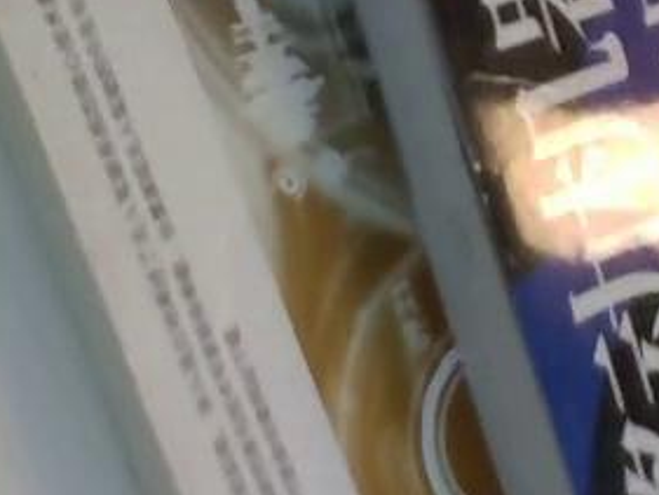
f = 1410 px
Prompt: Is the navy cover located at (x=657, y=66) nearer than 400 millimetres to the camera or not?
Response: yes

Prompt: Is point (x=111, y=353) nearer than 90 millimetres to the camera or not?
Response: no

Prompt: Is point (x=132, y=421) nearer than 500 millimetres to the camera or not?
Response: yes

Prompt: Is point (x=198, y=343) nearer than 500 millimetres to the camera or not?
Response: yes

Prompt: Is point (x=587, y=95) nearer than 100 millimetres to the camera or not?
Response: no

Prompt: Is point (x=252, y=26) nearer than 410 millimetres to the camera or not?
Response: yes

